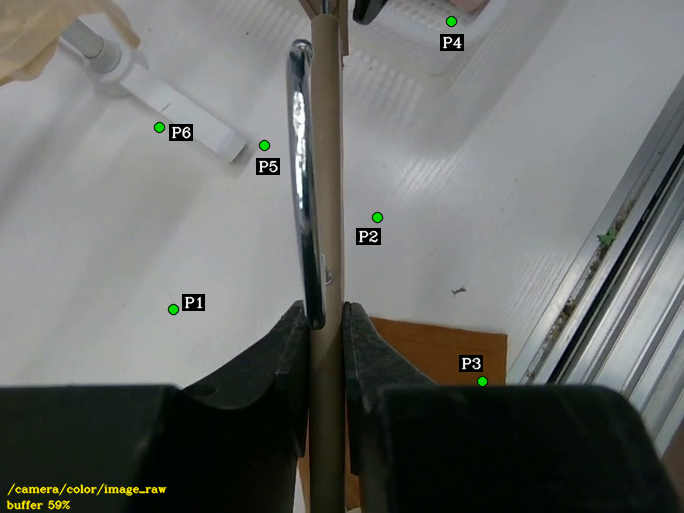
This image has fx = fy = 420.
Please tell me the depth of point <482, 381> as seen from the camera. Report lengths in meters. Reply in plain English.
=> Point <482, 381> sits about 0.357 meters away.
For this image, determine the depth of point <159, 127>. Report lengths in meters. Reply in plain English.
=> That's 0.439 meters.
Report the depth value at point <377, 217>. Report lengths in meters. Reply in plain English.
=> It's roughly 0.393 meters from the lens.
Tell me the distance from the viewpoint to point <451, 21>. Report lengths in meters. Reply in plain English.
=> That's 0.411 meters.
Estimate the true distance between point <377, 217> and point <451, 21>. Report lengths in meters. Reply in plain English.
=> About 0.211 meters apart.
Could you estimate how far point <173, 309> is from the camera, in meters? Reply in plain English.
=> 0.404 meters or so.
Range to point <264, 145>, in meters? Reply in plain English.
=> 0.420 meters, roughly.
